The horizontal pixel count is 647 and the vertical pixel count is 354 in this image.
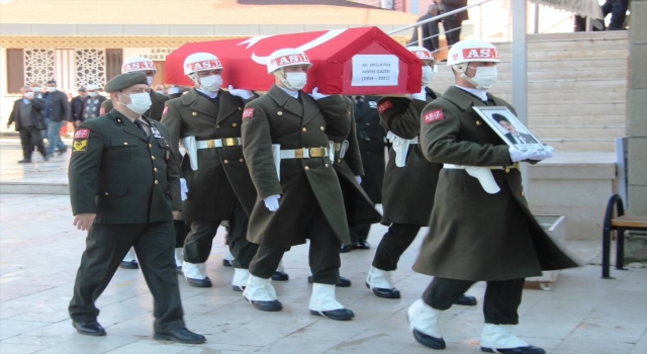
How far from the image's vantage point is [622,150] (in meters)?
8.42

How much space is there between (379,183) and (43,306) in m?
3.47

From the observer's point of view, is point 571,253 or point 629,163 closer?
point 571,253

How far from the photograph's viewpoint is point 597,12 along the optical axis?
9453 mm

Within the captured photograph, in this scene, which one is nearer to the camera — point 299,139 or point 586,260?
point 299,139

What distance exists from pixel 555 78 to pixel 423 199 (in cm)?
723

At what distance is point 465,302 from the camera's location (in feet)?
21.3

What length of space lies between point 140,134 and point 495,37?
1573 centimetres

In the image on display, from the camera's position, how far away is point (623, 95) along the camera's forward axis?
488 inches

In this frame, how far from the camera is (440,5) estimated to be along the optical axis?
14.8m

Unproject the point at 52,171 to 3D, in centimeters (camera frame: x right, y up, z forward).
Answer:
(-514, 10, 1667)

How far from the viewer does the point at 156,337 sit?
219 inches

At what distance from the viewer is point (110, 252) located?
5531mm

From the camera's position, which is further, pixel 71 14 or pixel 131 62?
pixel 71 14

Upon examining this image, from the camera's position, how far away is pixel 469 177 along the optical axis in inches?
202

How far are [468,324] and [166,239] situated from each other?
6.94 feet

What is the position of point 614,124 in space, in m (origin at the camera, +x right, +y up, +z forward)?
(4.01, 0.73, 12.08)

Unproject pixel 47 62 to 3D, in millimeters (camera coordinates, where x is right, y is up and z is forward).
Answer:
(-9270, 3825, 29469)

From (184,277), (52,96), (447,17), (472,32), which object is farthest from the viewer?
(472,32)

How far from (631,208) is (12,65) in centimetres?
2583

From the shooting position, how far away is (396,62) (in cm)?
652

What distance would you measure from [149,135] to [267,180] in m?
0.89

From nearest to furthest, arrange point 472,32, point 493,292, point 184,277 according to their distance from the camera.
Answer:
1. point 493,292
2. point 184,277
3. point 472,32
